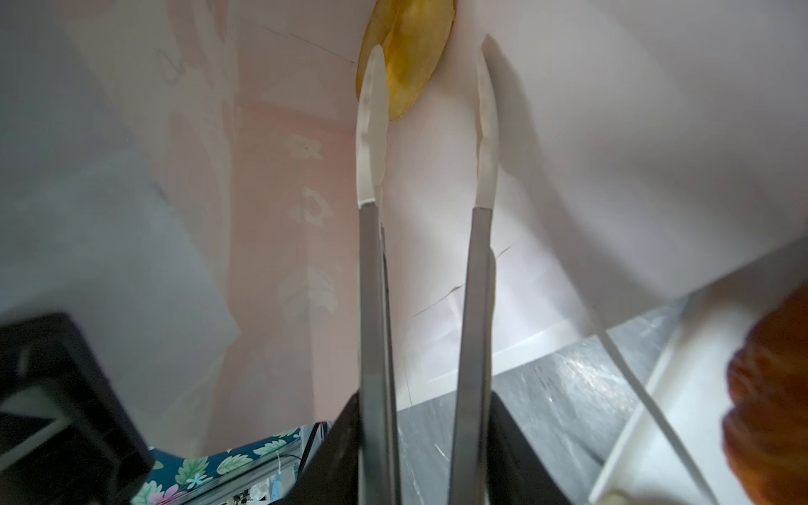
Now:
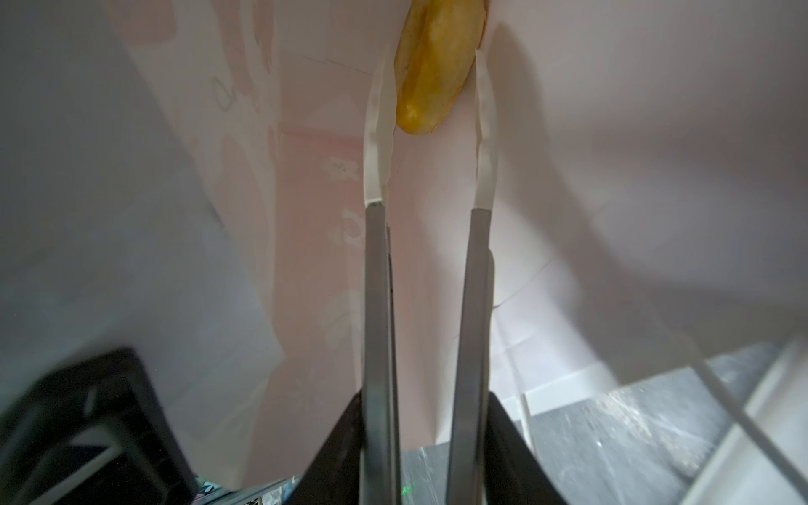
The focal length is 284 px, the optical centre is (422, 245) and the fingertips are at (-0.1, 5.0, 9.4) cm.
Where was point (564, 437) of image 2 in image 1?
[521, 398]
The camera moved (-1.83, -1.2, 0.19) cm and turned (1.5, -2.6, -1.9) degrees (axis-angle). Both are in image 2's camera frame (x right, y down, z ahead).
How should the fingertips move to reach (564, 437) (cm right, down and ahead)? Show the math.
In image 1: (521, 398)
Lens distortion: small
With the camera's turn undone = (521, 398) rotated by (-1.5, 2.6, 1.9) degrees = (532, 414)
Shift in x = 532 - 564 = -32 px
Pixels from centre = 532 - 422 = 110 px
Depth = (focal length · move right - pixels from centre · move ahead) / shift = (284 · (-1.83) - 110 · 0.19) / (-32) = (-519.72 - 20.9) / (-32) = -540.62 / (-32) = 16.9 cm
Right of the camera ≈ 8.5 cm
Down from the camera ≈ 10.8 cm
Offset = (right, down, depth) - fingertips = (8.5, 10.8, 16.9) - (-0.1, 5.0, 9.4) = (8.6, 5.8, 7.5) cm
If I closed now, would that point be between the fingertips? no
